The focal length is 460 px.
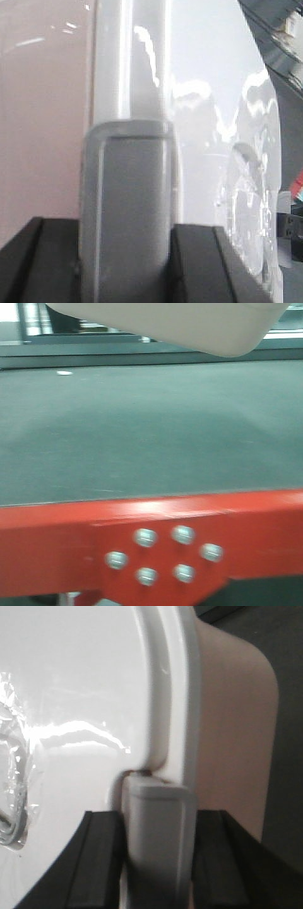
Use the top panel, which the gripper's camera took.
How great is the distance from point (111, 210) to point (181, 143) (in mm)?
56

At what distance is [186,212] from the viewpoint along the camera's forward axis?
15.8 cm

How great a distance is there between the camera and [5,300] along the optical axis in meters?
0.077

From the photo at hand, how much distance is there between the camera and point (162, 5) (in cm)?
12.2

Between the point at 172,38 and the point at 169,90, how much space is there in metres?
0.019

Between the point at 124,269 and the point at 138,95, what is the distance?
1.61 inches

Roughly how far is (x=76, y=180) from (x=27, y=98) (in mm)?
33

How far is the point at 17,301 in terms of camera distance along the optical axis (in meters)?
0.082

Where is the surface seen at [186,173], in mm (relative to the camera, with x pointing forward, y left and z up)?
(157, -11, -7)

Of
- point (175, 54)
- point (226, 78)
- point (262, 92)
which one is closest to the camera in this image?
point (175, 54)

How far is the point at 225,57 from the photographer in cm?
19.4

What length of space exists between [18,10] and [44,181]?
6.1cm

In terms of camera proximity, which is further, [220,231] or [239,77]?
[239,77]

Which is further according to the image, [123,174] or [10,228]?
[10,228]

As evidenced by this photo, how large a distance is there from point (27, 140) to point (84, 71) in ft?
0.122

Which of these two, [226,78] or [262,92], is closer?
[226,78]

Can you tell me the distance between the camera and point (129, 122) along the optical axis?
103 millimetres

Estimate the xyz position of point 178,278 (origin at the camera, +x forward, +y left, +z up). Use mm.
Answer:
(91, -5, -24)

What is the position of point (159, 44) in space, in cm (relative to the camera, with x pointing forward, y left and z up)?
(11.9, -0.2, 2.7)

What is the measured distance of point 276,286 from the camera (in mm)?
290

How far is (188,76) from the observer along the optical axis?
0.511 ft

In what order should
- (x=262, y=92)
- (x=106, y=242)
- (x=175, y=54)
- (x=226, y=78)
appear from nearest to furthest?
1. (x=106, y=242)
2. (x=175, y=54)
3. (x=226, y=78)
4. (x=262, y=92)

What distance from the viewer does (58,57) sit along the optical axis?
0.148 metres
